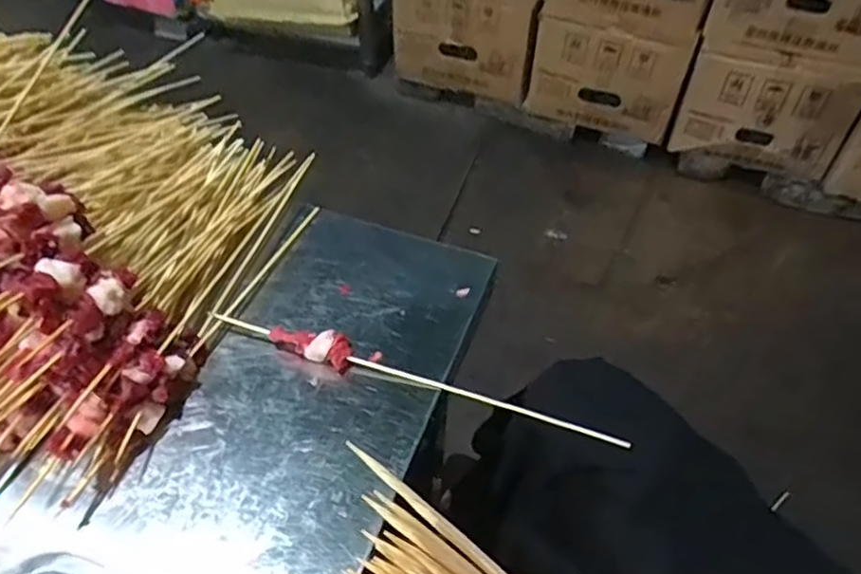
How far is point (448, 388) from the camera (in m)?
0.419
